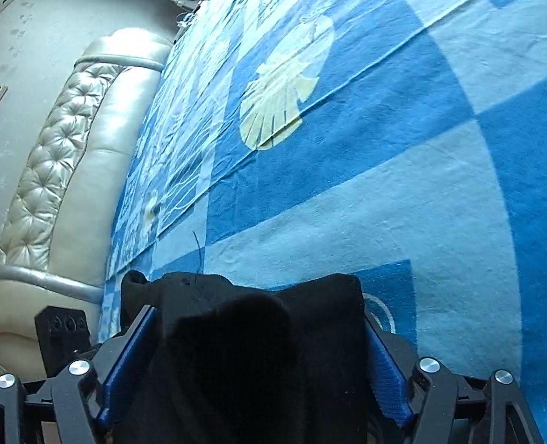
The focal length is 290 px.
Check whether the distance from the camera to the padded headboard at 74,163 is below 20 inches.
No
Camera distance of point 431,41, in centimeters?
10.9 centimeters
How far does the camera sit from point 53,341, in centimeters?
23.3 centimeters
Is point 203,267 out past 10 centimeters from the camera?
Yes
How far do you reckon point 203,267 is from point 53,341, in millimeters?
205 millimeters
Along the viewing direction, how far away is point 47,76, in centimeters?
129.5 centimeters
